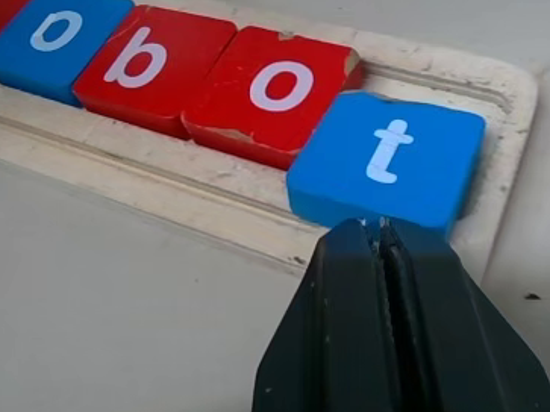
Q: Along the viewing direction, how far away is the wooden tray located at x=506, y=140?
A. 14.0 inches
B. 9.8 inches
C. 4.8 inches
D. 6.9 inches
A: C. 4.8 inches
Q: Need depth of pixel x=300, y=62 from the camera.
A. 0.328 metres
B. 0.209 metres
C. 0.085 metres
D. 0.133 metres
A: D. 0.133 metres
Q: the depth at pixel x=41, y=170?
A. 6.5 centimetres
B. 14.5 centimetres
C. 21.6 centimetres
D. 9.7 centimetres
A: B. 14.5 centimetres
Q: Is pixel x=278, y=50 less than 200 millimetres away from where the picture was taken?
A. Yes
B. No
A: A. Yes
